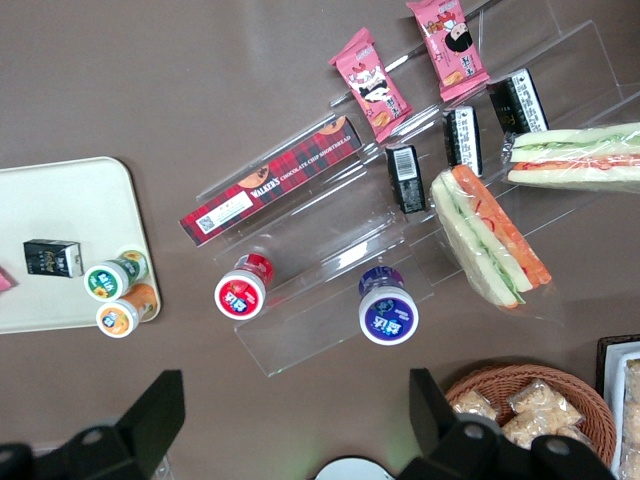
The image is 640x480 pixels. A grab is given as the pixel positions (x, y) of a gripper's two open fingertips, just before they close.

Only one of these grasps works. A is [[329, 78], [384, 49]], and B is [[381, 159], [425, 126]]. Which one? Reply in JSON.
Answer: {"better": "A", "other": "misses"}

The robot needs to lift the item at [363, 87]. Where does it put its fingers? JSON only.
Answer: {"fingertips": [[329, 89], [388, 47]]}

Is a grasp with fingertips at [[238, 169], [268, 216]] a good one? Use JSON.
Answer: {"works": true}

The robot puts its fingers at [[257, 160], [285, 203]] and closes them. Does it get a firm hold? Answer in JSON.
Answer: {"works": true}

